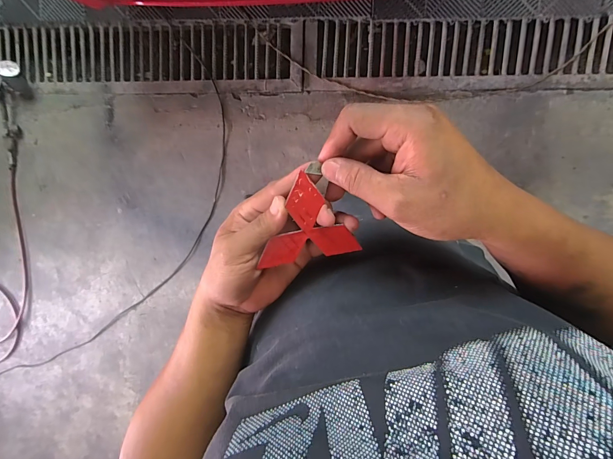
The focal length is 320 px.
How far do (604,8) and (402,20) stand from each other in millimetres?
762

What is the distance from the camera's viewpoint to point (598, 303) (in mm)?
255

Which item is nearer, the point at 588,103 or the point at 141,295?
the point at 588,103

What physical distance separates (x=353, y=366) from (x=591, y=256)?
0.194 meters

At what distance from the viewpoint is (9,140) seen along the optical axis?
57.31 inches

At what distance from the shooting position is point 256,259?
27.3 cm

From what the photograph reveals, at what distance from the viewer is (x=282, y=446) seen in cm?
20.1

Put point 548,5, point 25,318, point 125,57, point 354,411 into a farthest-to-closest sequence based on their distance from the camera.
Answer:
point 25,318, point 125,57, point 548,5, point 354,411

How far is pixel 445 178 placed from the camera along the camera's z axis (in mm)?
204

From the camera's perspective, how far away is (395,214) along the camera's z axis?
21.9 centimetres

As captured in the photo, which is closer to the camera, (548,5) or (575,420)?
(575,420)

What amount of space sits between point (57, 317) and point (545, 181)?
232.9 centimetres

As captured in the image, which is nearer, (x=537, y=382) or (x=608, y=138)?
(x=537, y=382)

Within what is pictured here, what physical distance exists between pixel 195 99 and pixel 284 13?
20.19 inches

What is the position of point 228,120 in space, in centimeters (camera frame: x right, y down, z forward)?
(-33.0, -46.2, 136.1)

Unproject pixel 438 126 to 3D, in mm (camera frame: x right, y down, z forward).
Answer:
(84, -65, 202)

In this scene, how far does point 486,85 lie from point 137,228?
5.278 ft

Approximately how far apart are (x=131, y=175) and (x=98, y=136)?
23.1cm

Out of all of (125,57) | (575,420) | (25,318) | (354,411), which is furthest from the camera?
(25,318)

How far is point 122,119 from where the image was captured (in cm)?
142.0

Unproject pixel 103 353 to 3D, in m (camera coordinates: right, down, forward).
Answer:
(-1.023, 0.624, 1.624)

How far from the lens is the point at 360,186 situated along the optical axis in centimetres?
22.9

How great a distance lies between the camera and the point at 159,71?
4.616 feet
